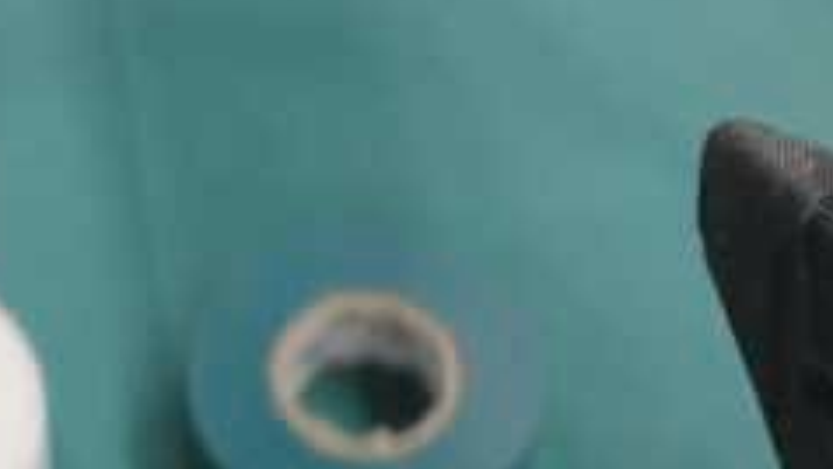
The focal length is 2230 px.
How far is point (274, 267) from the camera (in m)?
0.465
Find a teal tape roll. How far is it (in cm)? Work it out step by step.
Pixel: (362, 397)
Endpoints: (190, 402), (540, 402)
Span in pixels = 540 − 190 = 350 px
Physical span ≈ 7.0 cm
Depth = focal length × physical span / span in pixels = 2230 × 7.0 / 350 = 44.6 cm
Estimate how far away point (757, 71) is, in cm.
53.1
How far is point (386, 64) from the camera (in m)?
0.529
